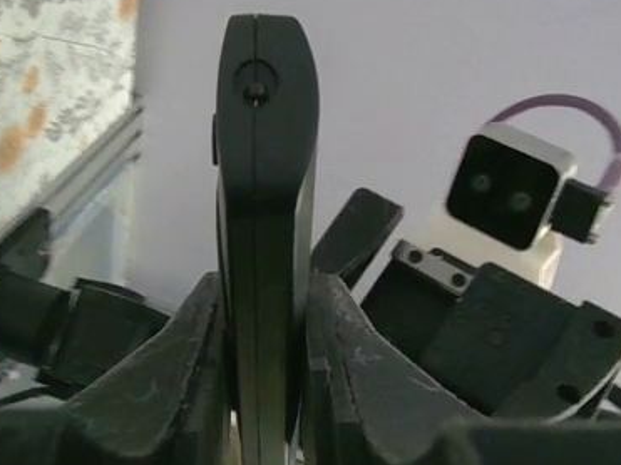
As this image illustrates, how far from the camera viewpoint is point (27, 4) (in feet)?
1.651

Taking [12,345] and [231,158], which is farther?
[12,345]

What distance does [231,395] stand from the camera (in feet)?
0.370

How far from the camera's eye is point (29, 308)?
1.730 ft

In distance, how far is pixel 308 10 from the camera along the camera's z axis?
0.695 meters

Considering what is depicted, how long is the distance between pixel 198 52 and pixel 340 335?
2.237 ft

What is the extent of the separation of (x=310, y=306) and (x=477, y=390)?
162 millimetres

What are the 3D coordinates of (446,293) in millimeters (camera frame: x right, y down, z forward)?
(54, 24, 292)

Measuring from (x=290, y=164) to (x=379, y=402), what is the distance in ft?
0.096

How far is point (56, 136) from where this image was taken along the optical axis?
61.1 cm

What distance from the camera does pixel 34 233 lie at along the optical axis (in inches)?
23.47

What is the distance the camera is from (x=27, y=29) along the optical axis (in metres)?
0.514

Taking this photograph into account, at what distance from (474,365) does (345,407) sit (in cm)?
19.8

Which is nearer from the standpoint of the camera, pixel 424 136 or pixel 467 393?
pixel 467 393

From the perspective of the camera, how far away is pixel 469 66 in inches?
27.22

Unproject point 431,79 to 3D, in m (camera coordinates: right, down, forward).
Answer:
(0.118, -0.151, 0.707)

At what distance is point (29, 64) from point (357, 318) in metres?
0.490

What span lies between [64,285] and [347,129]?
33.1cm

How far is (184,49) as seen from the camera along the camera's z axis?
0.746m

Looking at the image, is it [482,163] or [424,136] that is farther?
[424,136]

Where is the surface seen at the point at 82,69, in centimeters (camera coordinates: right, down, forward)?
(-20.1, -14.4, 62.1)

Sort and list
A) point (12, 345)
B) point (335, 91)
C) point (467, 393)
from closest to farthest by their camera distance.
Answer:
point (467, 393)
point (12, 345)
point (335, 91)

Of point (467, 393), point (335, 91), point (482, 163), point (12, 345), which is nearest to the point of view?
point (467, 393)
